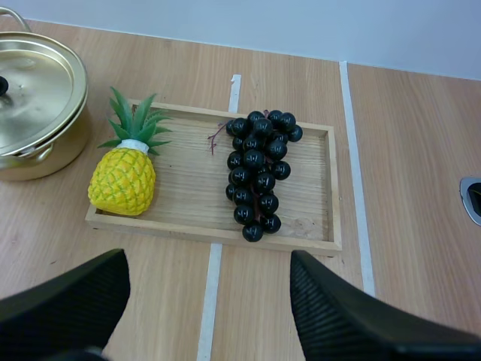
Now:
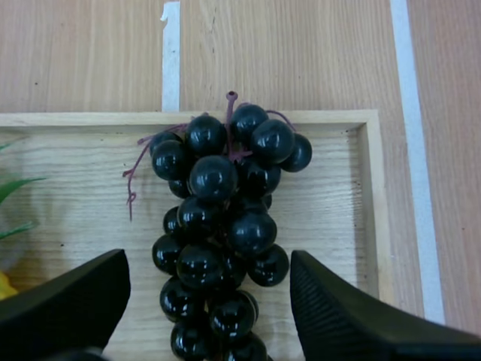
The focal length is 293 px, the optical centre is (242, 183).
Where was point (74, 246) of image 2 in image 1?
[176, 167]
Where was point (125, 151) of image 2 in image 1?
[209, 130]
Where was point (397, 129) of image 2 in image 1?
[344, 143]
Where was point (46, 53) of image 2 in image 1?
[172, 85]
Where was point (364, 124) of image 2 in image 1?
[327, 131]
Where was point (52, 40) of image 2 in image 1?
[176, 81]
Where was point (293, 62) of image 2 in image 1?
[294, 107]
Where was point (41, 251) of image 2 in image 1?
[159, 167]
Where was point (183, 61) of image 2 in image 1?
[240, 99]
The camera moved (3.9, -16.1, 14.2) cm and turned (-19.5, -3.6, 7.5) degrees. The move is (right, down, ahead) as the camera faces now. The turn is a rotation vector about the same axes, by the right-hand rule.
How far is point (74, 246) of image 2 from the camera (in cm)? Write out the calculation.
Match in image 1: (176, 167)
Lens distortion: small
Corrected for the turn = (176, 167) rotated by (19.5, 3.6, -7.5) degrees = (183, 71)
Disparity in y = 71 - 246 = -175 px
Pixels from centre = 71 - 183 = -112 px
Depth = (focal length · move down - pixels from centre · move ahead) / disparity = (293 · (-16.1) - (-112) · 14.2) / (-175) = (-4717.3 - (-1590.4)) / (-175) = -3126.9 / (-175) = 17.9 cm
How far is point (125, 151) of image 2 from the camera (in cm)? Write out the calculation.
Match in image 1: (209, 130)
Lens distortion: small
Corrected for the turn = (209, 130) rotated by (19.5, 3.6, -7.5) degrees = (210, 21)
Disparity in y = 21 - 151 = -130 px
Pixels from centre = 21 - 183 = -162 px
Depth = (focal length · move down - pixels from centre · move ahead) / disparity = (293 · (-16.1) - (-162) · 14.2) / (-130) = (-4717.3 - (-2300.4)) / (-130) = -2416.9 / (-130) = 18.6 cm
